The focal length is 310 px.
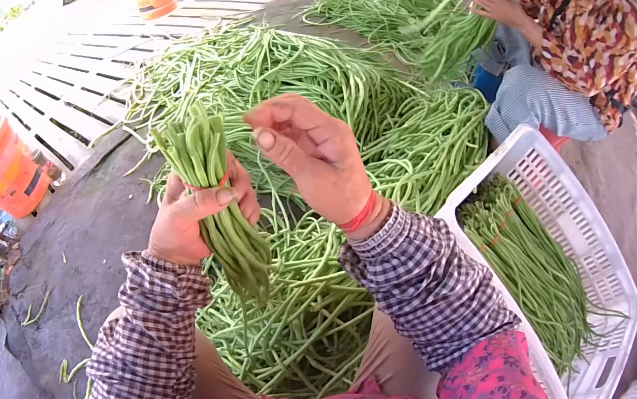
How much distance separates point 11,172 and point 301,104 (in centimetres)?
116.0

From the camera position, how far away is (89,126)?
3.436 ft

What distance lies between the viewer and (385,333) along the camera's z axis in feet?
1.248

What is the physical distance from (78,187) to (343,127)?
1.049 meters

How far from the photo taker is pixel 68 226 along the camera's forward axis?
772 mm

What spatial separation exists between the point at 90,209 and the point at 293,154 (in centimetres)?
88.4

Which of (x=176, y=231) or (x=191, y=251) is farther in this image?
(x=191, y=251)

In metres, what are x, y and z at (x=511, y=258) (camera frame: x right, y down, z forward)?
(0.435, 0.118, 0.586)

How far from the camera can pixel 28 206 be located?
31.52 inches

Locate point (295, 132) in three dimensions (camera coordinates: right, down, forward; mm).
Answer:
(-20, -61, 283)

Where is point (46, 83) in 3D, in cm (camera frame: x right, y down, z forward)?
(-175.1, -83.8, 138.5)

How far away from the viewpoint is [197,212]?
0.752 feet

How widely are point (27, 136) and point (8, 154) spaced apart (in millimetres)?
669

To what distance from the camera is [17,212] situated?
0.755 m

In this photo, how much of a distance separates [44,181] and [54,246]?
1.069ft

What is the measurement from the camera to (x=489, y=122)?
66.1cm

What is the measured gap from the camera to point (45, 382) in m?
0.511

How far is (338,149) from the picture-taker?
0.233 m

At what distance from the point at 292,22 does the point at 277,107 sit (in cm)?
138.0
